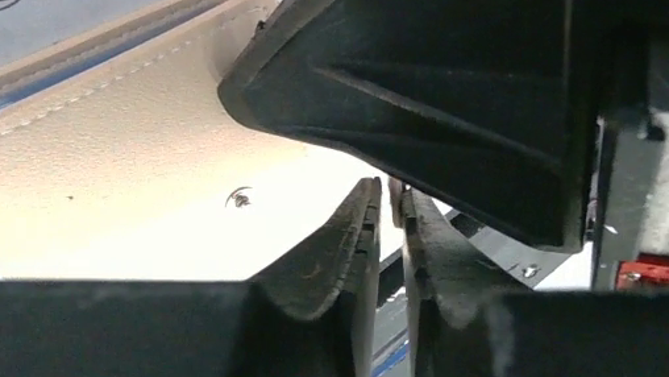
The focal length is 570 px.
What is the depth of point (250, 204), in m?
0.155
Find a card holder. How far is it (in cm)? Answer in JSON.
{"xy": [71, 145], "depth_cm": 11.1}
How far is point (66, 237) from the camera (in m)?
0.121
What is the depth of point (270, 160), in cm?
15.0
